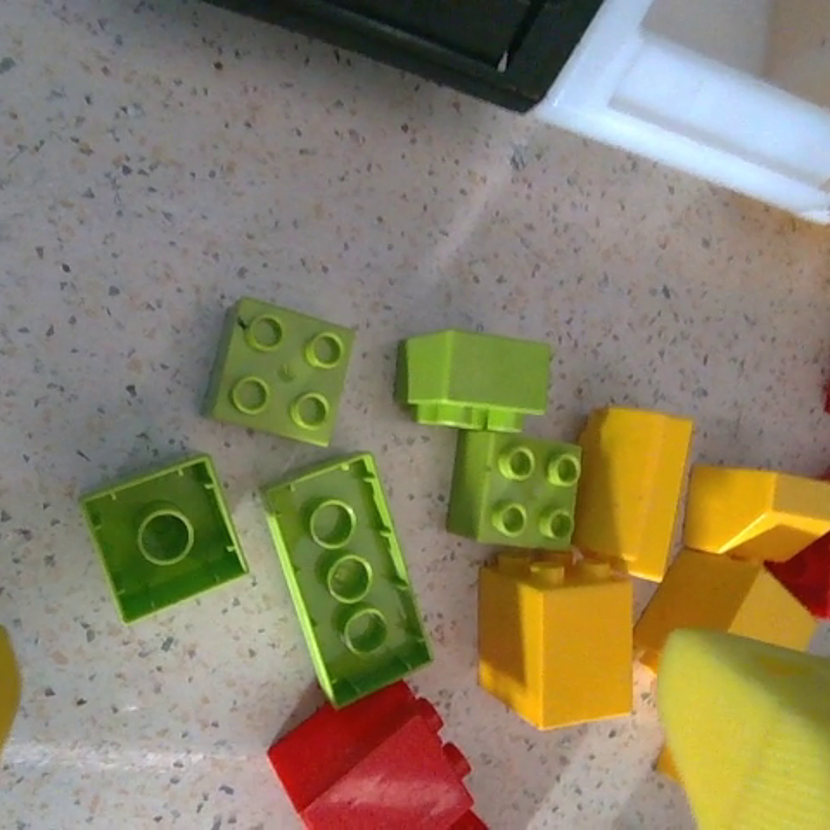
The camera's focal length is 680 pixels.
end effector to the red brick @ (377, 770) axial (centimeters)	4.1
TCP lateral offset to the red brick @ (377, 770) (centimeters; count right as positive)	+1.1
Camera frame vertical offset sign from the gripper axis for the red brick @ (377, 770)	down
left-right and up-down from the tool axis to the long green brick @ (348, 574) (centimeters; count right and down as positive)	[+0.4, +5.0]
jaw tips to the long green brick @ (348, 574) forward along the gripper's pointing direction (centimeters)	7.6
